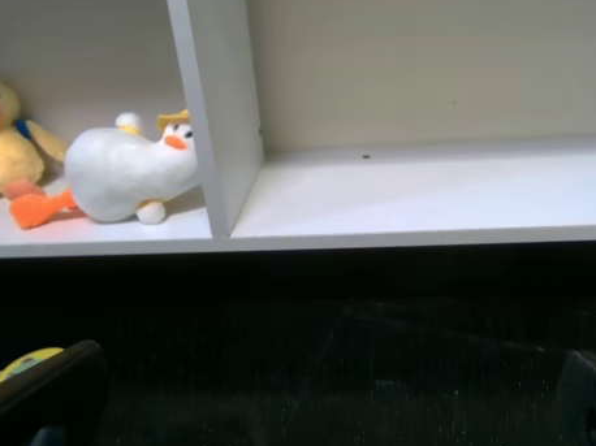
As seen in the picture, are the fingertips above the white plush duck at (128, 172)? No
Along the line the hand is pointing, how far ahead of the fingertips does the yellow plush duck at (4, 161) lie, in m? 0.309 meters
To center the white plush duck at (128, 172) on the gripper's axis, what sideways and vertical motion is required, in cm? Left 14.6 centimeters, down 4.8 centimeters
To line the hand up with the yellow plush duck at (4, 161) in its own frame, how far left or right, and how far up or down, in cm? Left 30.1 centimeters, down 6.8 centimeters
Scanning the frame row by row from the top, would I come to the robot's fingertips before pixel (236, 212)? No
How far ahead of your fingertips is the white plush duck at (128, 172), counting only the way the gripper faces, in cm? 23.2 centimeters
